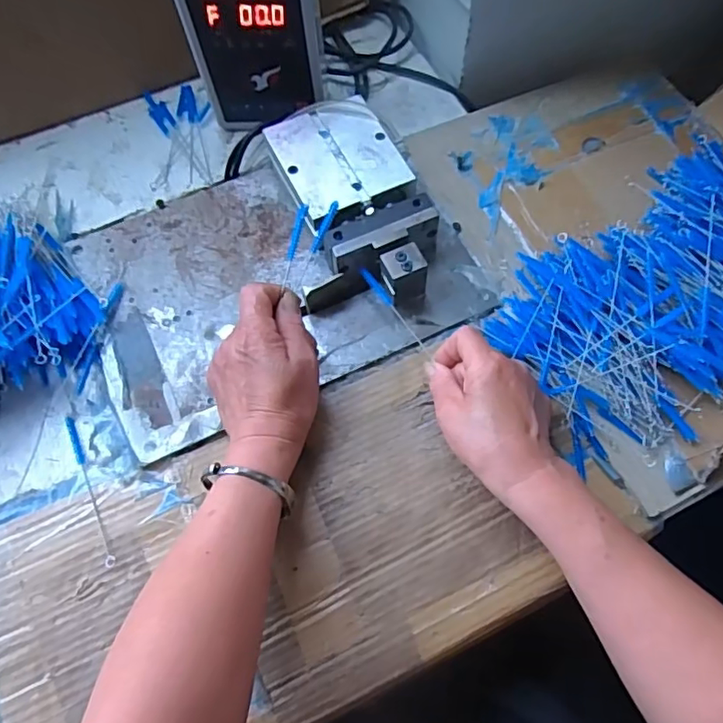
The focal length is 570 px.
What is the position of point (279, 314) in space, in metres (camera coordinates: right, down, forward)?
(-0.059, -0.033, 0.422)

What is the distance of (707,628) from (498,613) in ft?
0.428

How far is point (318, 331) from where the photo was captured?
474 mm

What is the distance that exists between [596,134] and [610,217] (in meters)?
0.103

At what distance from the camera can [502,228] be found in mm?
516

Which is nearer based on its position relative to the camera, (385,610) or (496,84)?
(385,610)

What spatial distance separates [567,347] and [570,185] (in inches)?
7.27

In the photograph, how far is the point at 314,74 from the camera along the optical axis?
53.0 centimetres

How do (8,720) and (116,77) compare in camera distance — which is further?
(116,77)

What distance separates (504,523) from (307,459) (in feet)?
0.510

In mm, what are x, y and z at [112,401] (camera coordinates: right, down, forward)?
(-196, 34, 459)

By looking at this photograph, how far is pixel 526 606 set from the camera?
37.9 centimetres

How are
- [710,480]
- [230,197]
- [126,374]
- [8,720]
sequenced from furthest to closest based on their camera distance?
[230,197] > [126,374] > [710,480] > [8,720]

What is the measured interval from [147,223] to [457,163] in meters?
0.289

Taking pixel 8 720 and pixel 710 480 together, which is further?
pixel 710 480

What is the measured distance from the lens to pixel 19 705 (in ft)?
1.205

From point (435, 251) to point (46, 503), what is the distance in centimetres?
37.1

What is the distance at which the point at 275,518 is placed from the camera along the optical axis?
1.168 ft

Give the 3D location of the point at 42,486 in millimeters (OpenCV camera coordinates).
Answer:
(-244, 98, 443)

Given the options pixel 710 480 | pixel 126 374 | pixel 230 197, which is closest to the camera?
pixel 710 480

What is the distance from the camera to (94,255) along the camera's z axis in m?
0.516

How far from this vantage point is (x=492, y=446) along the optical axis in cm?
35.8

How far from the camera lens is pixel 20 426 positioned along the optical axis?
0.454m
